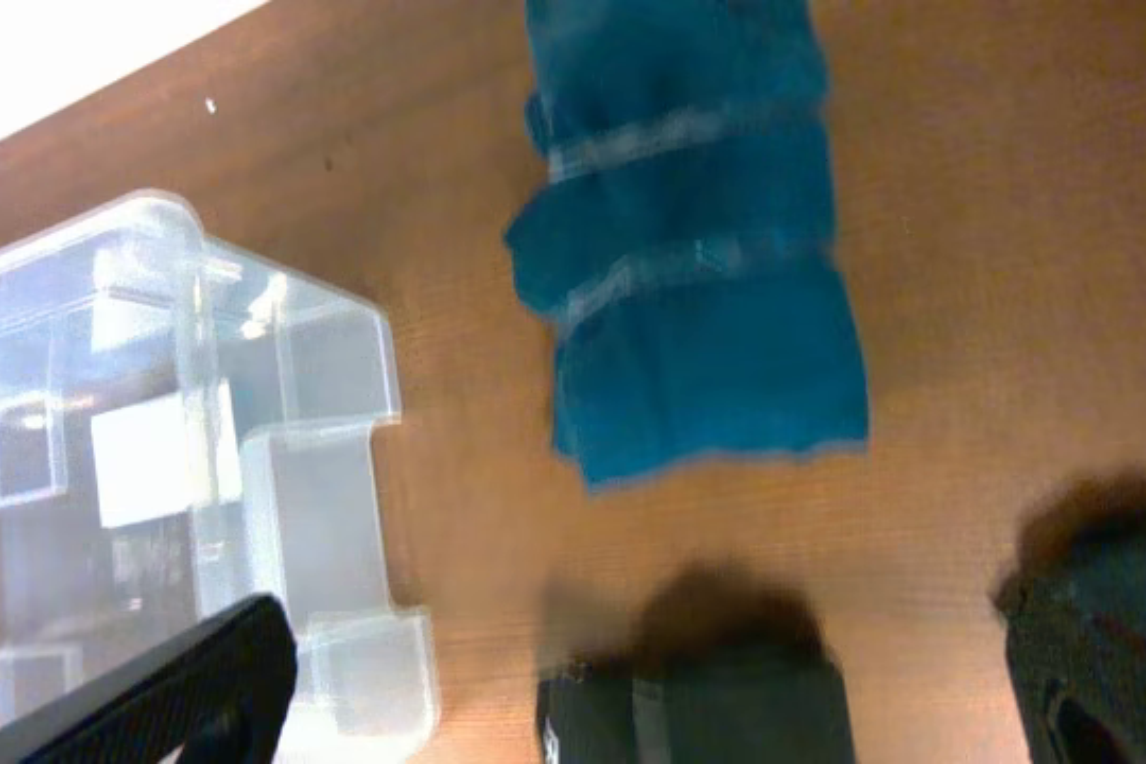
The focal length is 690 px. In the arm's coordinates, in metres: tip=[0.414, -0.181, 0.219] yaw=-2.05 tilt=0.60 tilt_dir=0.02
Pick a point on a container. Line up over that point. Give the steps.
Container: at (175, 531)
Spot straight below the gripper: (778, 500)
Gap right in the picture ≈ -0.372 m
Gap up in the picture ≈ -0.034 m
Picture right, in the arm's axes = (cos(yaw), sin(yaw)) = (cos(-2.05), sin(-2.05)) = (-0.461, -0.887)
Picture up, in the arm's axes = (-sin(yaw), cos(yaw)) = (0.887, -0.461)
Move = gap right × picture right + gap up × picture up = -0.372 × (-0.461, -0.887) + (-0.034) × (0.887, -0.461) = (0.141, 0.346) m
New position = tip + move = (0.414, -0.181) + (0.141, 0.346) = (0.555, 0.165) m
Distance to move = √(0.141² + 0.346²) = 0.374 m
Lined up to begin with (within 0.02 m)? 0.374 ≥ 0.02, so no
